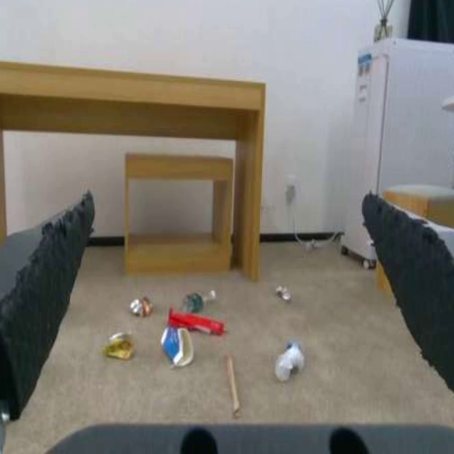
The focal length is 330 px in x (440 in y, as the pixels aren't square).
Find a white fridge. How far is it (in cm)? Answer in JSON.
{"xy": [403, 141], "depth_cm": 185.0}
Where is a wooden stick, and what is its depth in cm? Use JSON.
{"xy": [233, 384], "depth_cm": 94.3}
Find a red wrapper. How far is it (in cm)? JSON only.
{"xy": [195, 321], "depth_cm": 122.0}
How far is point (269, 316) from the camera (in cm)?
135.4
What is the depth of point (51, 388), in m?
0.918
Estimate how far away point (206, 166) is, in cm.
172.5
